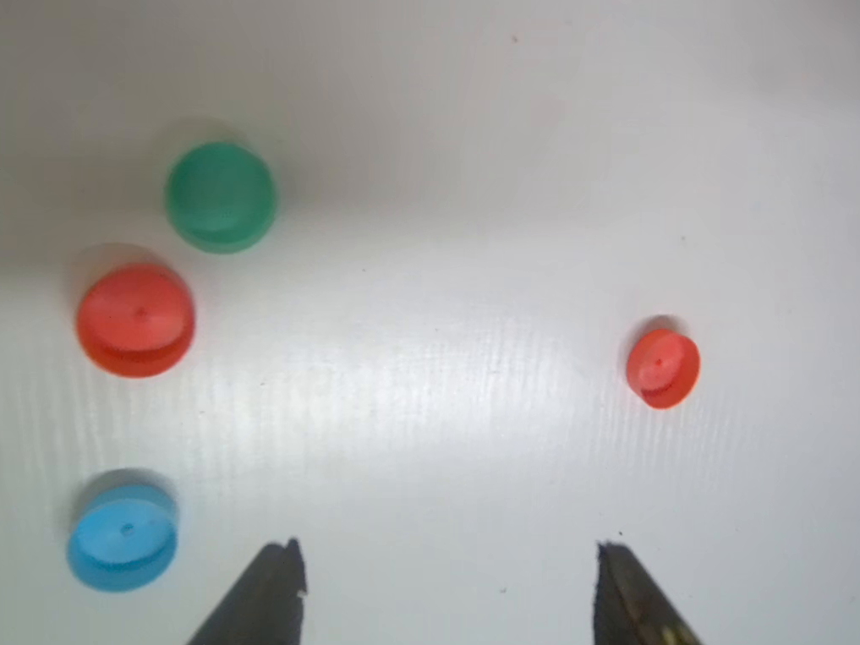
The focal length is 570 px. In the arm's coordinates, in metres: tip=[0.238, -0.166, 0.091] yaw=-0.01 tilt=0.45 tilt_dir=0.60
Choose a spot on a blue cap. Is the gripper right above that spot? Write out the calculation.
Blue cap: pixel (125, 538)
Where the gripper would land: (345, 376)
Gap right in the image: about -0.062 m
Gap up in the image: about -0.035 m
Image right, in the arm's axes = (cos(yaw), sin(yaw)) = (cos(-0.01), sin(-0.01)) = (1.000, -0.010)
Image up, in the arm's axes = (-sin(yaw), cos(yaw)) = (0.010, 1.000)
Move = gap right * image right + gap up * image up = -0.062 * (1.000, -0.010) + (-0.035) * (0.010, 1.000) = (-0.062, -0.034) m
New position = tip + move = (0.238, -0.166) + (-0.062, -0.034) = (0.176, -0.200) m
Length of the move = sqrt((-0.062)^2 + (-0.034)^2) = 0.071 m
Lined up (within 0.02 m)? 0.071 >= 0.02, so no
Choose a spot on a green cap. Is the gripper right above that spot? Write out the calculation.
Green cap: pixel (221, 186)
Where the gripper would land: (345, 376)
Gap right in the image: about -0.030 m
Gap up in the image: about 0.055 m
Image right, in the arm's axes = (cos(yaw), sin(yaw)) = (cos(-0.01), sin(-0.01)) = (1.000, -0.010)
Image up, in the arm's axes = (-sin(yaw), cos(yaw)) = (0.010, 1.000)
Move = gap right * image right + gap up * image up = -0.030 * (1.000, -0.010) + 0.055 * (0.010, 1.000) = (-0.029, 0.055) m
New position = tip + move = (0.238, -0.166) + (-0.029, 0.055) = (0.209, -0.111) m
Length of the move = sqrt((-0.029)^2 + 0.055^2) = 0.062 m
Lined up (within 0.02 m)? 0.062 >= 0.02, so no
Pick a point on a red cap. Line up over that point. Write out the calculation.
Red cap: pixel (137, 313)
Where the gripper would land: (345, 376)
Gap right in the image: about -0.052 m
Gap up in the image: about 0.025 m
Image right, in the arm's axes = (cos(yaw), sin(yaw)) = (cos(-0.01), sin(-0.01)) = (1.000, -0.010)
Image up, in the arm's axes = (-sin(yaw), cos(yaw)) = (0.010, 1.000)
Move = gap right * image right + gap up * image up = -0.052 * (1.000, -0.010) + 0.025 * (0.010, 1.000) = (-0.052, 0.026) m
New position = tip + move = (0.238, -0.166) + (-0.052, 0.026) = (0.186, -0.140) m
Length of the move = sqrt((-0.052)^2 + 0.026^2) = 0.058 m
Lined up already (within 0.02 m)? 0.058 >= 0.02, so no
